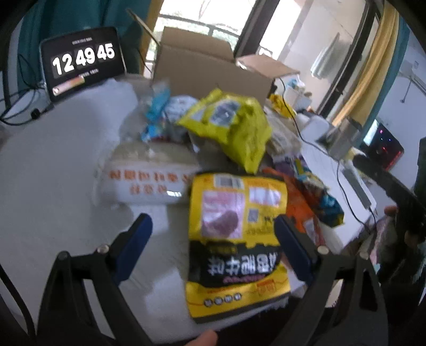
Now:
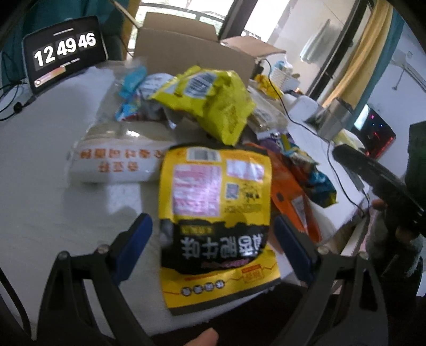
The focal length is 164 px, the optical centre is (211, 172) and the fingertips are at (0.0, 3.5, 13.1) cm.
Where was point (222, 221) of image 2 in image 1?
[244, 242]
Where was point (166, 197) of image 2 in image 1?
[196, 220]
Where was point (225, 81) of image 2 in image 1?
[248, 110]
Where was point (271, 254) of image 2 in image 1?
[284, 270]
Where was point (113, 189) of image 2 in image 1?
[141, 209]
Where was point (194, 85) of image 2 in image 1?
[219, 113]
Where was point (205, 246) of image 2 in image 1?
[229, 263]
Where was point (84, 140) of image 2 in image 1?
[112, 159]
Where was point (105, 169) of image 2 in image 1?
[135, 191]
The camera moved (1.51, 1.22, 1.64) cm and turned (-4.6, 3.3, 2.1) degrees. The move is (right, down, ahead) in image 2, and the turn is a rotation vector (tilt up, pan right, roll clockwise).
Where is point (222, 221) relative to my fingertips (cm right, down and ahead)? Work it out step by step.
Same point in image 1: (244, 242)
Lens distortion: too large to triangulate
Depth ≈ 12.9 cm
Right of the camera = (x - centre x) × depth / focal length = (222 - 211) × 12.9 / 164 = 0.9 cm
Down from the camera = (y - centre y) × depth / focal length = (221 - 172) × 12.9 / 164 = 3.9 cm
Offset = (right, down, depth) - fingertips = (0.9, 3.9, 12.9) - (0.0, 3.5, 13.1) = (0.9, 0.4, -0.2) cm
Between the fingers? yes
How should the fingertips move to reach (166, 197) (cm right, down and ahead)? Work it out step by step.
Same point in image 1: (196, 220)
Lens distortion: small
With the camera's turn undone = (196, 220) rotated by (4.6, -3.3, -2.1) degrees = (188, 207)
Shift in x = 188 - 166 = 22 px
Pixels from centre = 188 - 211 = -23 px
Depth = (focal length × move right - pixels from centre × move ahead) / shift = (164 × 1.51 - (-23) × 1.64) / 22 = (247.64 - (-37.72)) / 22 = 285.36 / 22 = 13.0 cm
Right of the camera = (x - centre x) × depth / focal length = (166 - 211) × 13.0 / 164 = -3.6 cm
Down from the camera = (y - centre y) × depth / focal length = (197 - 172) × 13.0 / 164 = 2.0 cm
Offset = (right, down, depth) - fingertips = (-3.6, 2.0, 13.0) - (0.0, 3.5, 13.1) = (-3.6, -1.5, -0.1) cm
Between the fingers? maybe
